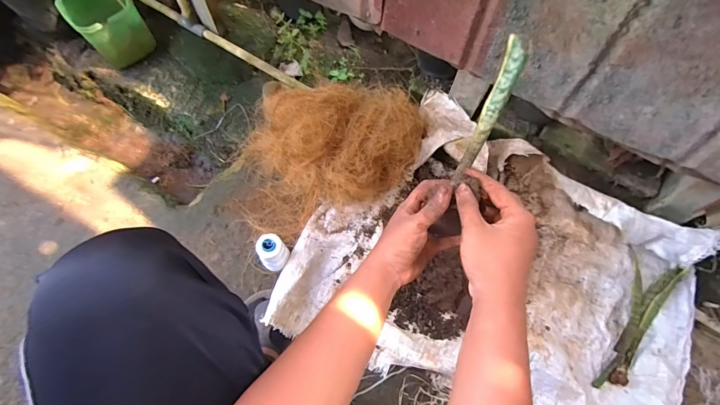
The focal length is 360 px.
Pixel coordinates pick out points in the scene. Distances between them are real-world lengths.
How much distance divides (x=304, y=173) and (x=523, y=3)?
487 millimetres

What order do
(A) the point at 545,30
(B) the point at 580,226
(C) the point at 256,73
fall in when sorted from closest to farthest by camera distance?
(A) the point at 545,30 < (B) the point at 580,226 < (C) the point at 256,73

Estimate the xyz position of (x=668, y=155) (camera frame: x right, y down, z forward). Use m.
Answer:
(0.506, -0.077, 0.593)

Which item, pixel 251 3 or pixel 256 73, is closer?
pixel 256 73

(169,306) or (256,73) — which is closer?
(169,306)

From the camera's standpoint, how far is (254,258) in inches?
30.29

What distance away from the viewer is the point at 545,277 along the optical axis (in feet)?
2.562

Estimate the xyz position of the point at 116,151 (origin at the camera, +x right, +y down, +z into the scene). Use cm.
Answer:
(-68.4, -14.3, 101.8)

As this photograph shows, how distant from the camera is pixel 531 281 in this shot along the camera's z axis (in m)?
0.779

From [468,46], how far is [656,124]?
1.065 feet

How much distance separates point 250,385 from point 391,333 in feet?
1.302

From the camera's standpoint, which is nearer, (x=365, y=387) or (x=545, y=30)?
(x=545, y=30)

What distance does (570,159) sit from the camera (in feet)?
2.790

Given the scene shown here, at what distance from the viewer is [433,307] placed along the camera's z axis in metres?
0.736

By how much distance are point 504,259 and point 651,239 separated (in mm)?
659

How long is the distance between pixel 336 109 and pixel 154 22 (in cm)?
64.6

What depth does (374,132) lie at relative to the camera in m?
0.742

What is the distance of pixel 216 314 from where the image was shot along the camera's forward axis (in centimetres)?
34.2

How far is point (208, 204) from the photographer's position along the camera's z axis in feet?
2.681

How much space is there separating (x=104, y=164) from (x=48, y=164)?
121 mm

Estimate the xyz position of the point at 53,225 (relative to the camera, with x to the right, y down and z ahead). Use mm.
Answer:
(-672, 50, 795)

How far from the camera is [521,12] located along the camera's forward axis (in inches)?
22.16

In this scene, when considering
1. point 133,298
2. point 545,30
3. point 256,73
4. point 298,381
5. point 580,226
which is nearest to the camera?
point 133,298
